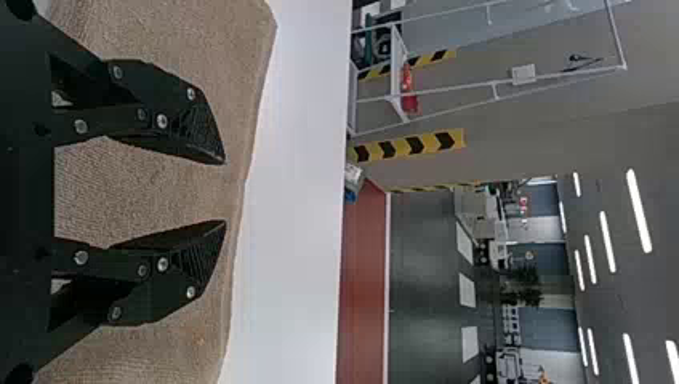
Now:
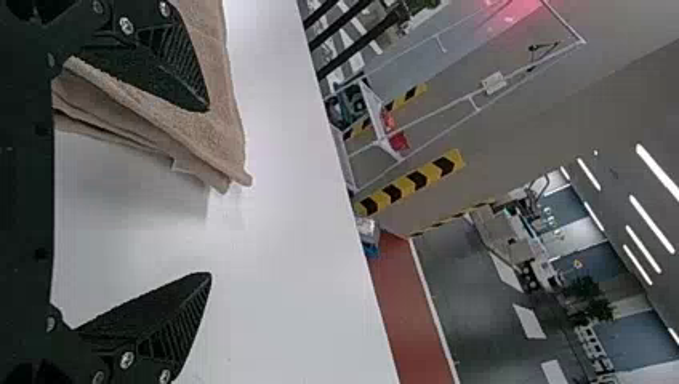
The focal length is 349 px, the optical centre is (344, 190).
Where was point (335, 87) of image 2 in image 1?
[367, 19]
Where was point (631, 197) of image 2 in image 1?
[602, 213]
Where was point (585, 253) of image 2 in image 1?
[540, 247]
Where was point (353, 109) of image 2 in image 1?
[377, 50]
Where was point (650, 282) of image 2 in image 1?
[583, 288]
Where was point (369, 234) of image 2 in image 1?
[353, 181]
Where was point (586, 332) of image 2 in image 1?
[511, 310]
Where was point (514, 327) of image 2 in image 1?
[452, 292]
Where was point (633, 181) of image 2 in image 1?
[610, 199]
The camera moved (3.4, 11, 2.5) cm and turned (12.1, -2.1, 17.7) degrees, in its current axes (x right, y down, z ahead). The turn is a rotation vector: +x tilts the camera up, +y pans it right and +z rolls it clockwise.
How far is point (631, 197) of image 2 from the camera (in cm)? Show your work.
Same point in image 1: (602, 213)
Lens distortion: small
Corrected for the turn = (602, 213) rotated by (-12.1, 2.1, -17.7) degrees = (632, 203)
Shift in y = 203 - 197 = 6 px, too small to triangulate
Depth by eye ≈ 704.5 cm
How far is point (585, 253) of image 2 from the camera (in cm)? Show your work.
Same point in image 1: (540, 247)
Lens distortion: small
Corrected for the turn = (540, 247) rotated by (-12.1, 2.1, -17.7) degrees = (586, 257)
Shift in y = 257 - 253 = 4 px, too small to triangulate
Depth by eye ≈ 1248.3 cm
